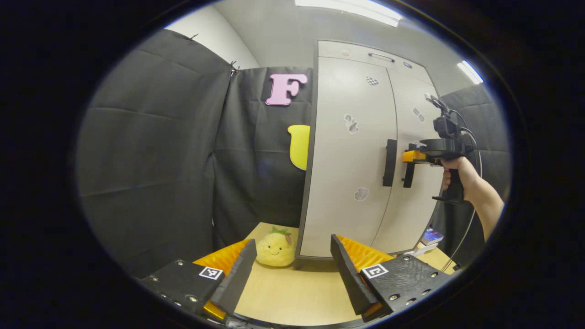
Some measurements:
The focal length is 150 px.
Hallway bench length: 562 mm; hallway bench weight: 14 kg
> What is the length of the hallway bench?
The hallway bench is 562 mm long.
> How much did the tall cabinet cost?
The photo can't tell us what the cabinet cost.
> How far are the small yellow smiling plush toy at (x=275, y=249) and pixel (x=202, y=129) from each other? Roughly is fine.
~0.82m.
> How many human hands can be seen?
One
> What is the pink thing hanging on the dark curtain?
A letter F
